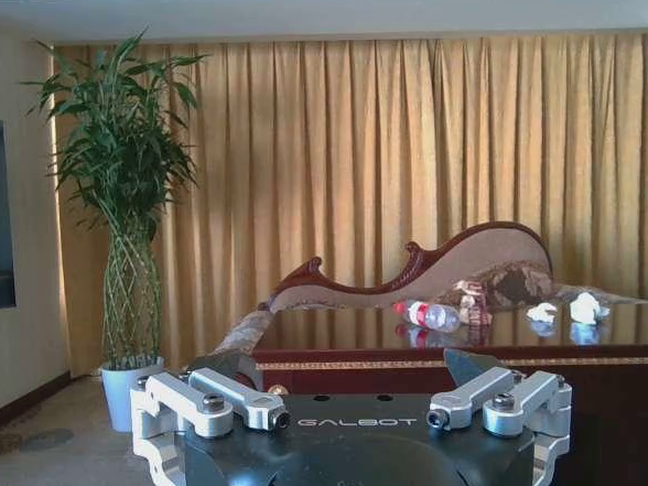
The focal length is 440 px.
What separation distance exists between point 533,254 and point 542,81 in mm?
1385

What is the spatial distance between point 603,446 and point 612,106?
2.611 metres

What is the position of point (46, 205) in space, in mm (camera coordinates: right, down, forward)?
(-1857, -250, 2883)

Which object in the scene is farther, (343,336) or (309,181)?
(309,181)

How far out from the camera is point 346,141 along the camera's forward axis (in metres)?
3.024

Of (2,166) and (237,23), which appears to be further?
(237,23)

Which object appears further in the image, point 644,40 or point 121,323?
point 644,40

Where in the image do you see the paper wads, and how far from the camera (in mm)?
(586, 310), 1075 mm

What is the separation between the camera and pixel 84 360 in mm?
3066

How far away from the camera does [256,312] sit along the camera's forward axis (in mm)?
2429

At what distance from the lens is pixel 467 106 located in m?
3.056

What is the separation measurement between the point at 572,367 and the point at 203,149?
2.680m

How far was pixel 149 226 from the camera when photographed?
255.0 cm

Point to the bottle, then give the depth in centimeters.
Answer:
[430,314], 103.5 centimeters

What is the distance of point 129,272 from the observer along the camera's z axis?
93.05 inches

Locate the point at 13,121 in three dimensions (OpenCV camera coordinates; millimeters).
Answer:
(-1864, -728, 2597)

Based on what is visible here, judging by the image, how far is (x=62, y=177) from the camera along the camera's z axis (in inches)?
86.48

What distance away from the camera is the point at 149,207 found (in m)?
2.343

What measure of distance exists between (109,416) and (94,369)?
718 mm
